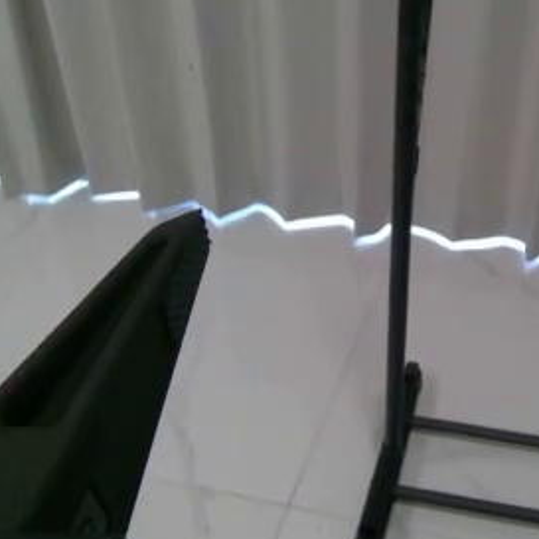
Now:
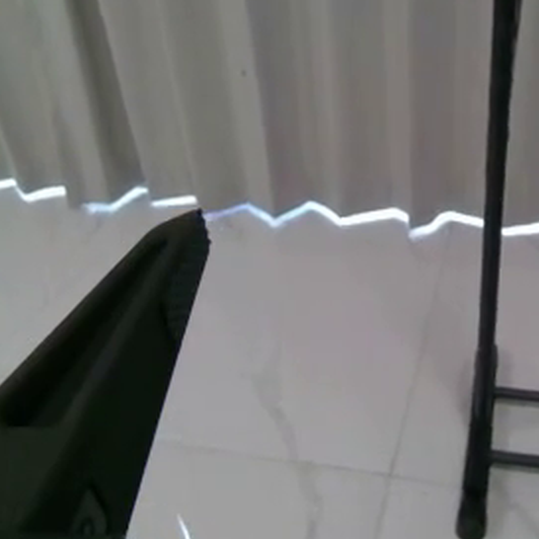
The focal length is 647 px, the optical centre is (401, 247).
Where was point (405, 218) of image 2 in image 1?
[351, 225]
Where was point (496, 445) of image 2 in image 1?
[405, 479]
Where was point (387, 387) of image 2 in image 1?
[302, 409]
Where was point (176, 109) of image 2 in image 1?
[118, 101]
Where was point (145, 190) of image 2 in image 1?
[86, 183]
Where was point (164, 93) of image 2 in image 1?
[106, 84]
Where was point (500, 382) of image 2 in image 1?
[421, 410]
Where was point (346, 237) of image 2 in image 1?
[290, 243]
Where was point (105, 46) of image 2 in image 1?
[46, 32]
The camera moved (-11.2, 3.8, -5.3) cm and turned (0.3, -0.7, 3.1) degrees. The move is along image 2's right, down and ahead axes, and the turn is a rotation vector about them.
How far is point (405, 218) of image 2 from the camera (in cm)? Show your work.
In image 1: (351, 225)
Lens distortion: small
With the camera's turn undone = (351, 225) rotated by (-0.3, 0.7, -3.1) degrees = (358, 231)
Parallax in x = 358 − 405 = -47 px
Pixels from centre = 358 − 401 = -43 px
Depth = (focal length × move right − pixels from centre × move ahead) ÷ parallax = (647 × (-11.2) − (-43) × (-5.3)) ÷ (-47) = (-7246.4 − 227.9) ÷ (-47) = -7474.3 ÷ (-47) = 159.0 cm
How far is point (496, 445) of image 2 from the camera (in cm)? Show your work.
In image 1: (405, 479)
Lens distortion: small
With the camera's turn undone = (405, 479) rotated by (-0.3, 0.7, -3.1) degrees = (426, 482)
Parallax in x = 426 − 496 = -70 px
Pixels from centre = 426 − 401 = 25 px
Depth = (focal length × move right − pixels from centre × move ahead) ÷ parallax = (647 × (-11.2) − 25 × (-5.3)) ÷ (-70) = (-7246.4 − (-132.5)) ÷ (-70) = -7113.9 ÷ (-70) = 101.6 cm
